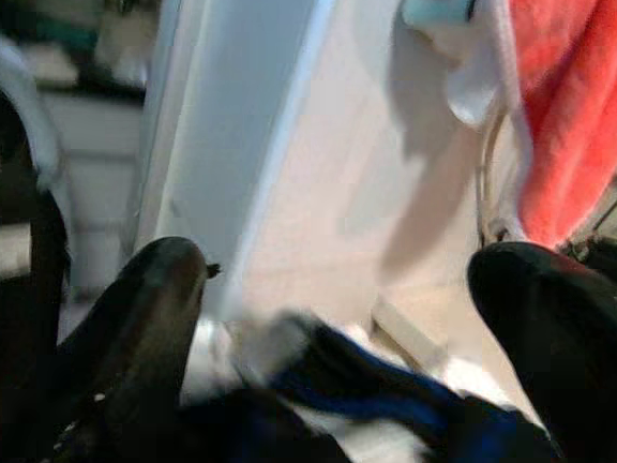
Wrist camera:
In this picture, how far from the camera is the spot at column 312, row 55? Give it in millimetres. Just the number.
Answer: 310
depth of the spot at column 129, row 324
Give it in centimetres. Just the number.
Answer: 6.7
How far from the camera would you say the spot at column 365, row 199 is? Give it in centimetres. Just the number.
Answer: 42.1
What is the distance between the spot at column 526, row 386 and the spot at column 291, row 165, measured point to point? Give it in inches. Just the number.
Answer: 11.4
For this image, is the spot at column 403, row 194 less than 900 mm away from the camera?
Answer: yes
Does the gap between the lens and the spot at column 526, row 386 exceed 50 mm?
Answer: yes
